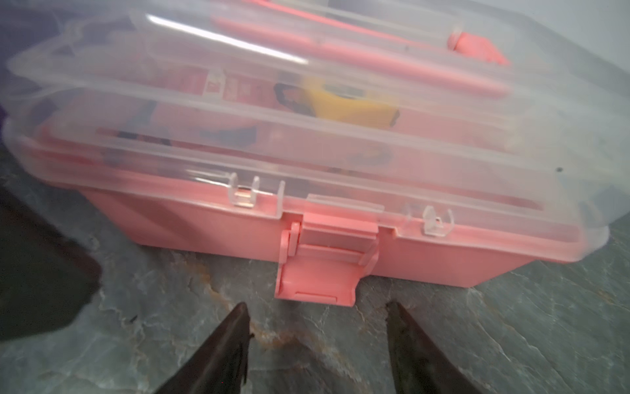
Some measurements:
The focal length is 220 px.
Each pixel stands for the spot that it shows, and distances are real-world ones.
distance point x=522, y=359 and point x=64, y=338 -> 258 mm
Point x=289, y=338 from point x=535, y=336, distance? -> 164 mm
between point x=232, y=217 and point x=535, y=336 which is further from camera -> point x=535, y=336
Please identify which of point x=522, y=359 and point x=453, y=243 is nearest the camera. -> point x=453, y=243
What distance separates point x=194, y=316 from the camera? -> 123 mm
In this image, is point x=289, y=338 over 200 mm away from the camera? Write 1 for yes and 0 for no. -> 0
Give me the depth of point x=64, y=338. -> 110 mm
